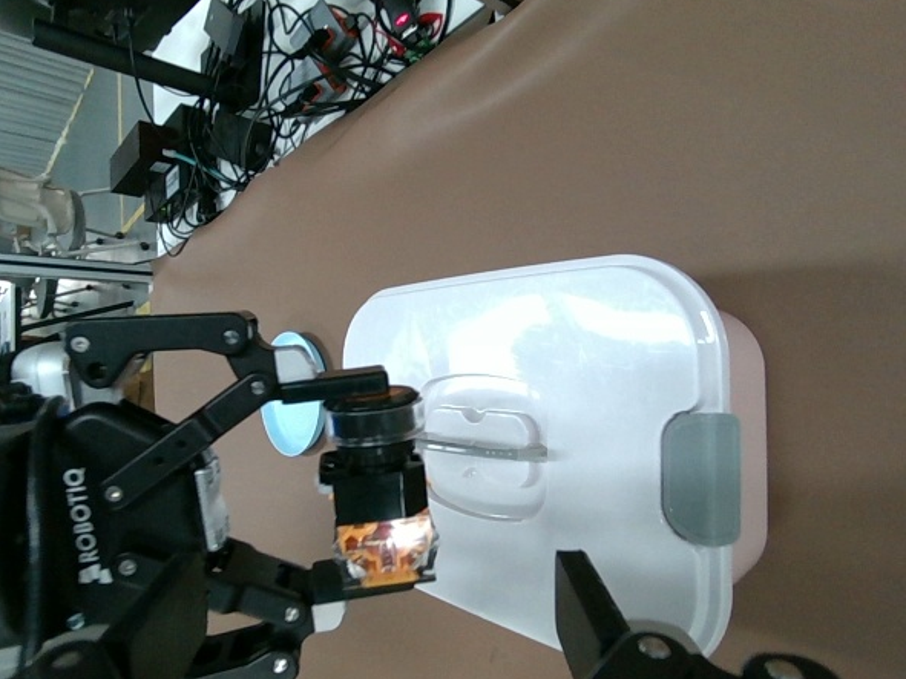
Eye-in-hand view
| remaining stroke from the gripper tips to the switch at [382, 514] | 62 mm. |
